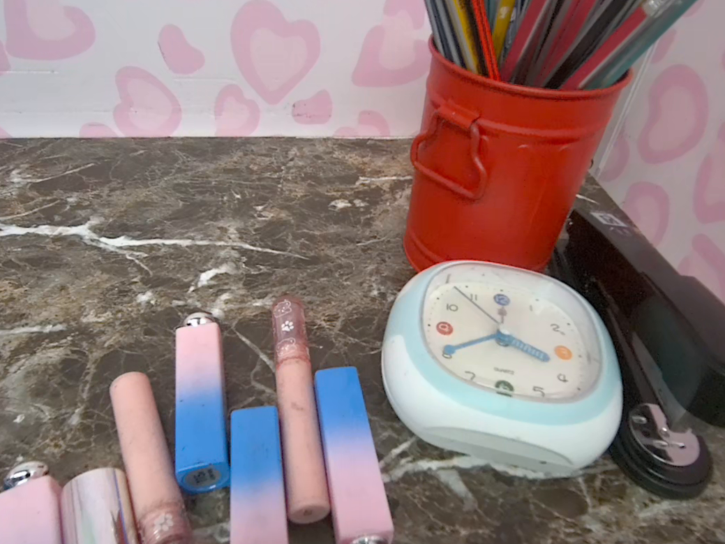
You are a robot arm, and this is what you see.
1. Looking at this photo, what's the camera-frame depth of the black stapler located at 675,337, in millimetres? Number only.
195
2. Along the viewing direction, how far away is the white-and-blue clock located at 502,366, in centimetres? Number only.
19.9
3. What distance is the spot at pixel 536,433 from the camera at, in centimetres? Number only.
18.3
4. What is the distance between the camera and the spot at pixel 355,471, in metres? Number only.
0.177
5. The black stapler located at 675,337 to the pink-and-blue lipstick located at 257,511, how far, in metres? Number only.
0.176
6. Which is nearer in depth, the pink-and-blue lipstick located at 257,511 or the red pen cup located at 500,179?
pink-and-blue lipstick
